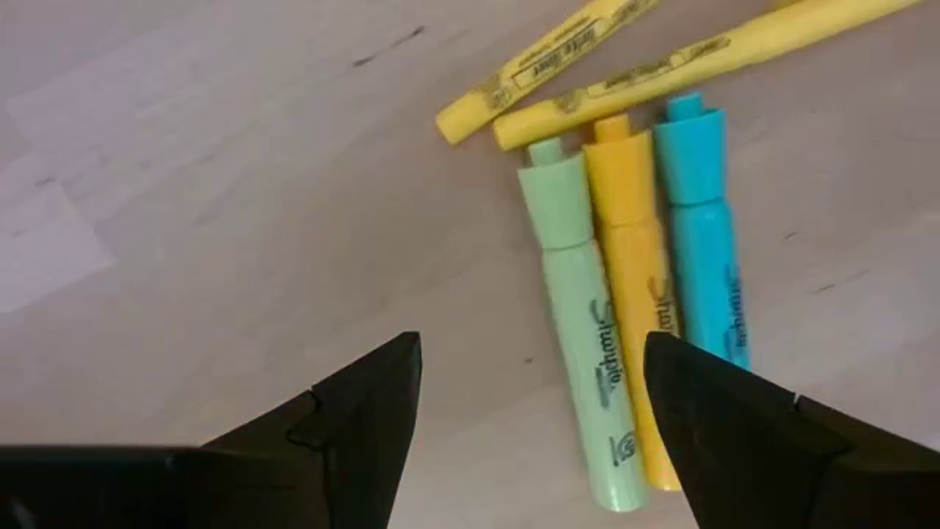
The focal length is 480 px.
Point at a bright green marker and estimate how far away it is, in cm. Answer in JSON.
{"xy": [552, 181], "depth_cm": 12.7}
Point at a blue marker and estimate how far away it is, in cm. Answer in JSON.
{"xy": [691, 137], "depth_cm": 12.9}
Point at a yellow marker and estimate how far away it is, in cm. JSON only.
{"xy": [804, 22], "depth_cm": 12.8}
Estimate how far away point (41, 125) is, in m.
0.12
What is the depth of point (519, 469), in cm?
16.7
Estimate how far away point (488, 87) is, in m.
0.12
